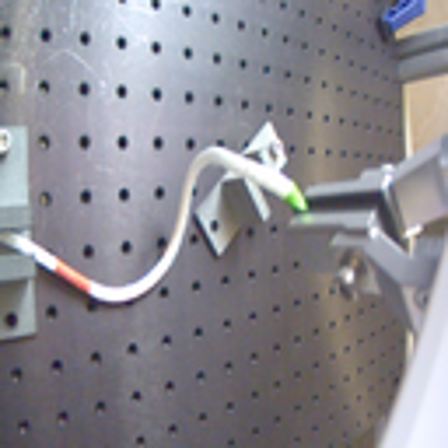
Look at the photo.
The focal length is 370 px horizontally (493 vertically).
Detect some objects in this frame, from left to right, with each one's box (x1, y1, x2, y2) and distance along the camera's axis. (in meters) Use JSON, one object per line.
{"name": "gray metal bracket", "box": [0, 126, 35, 340], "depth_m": 0.180}
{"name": "gray metal bracket", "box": [196, 122, 287, 256], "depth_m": 0.267}

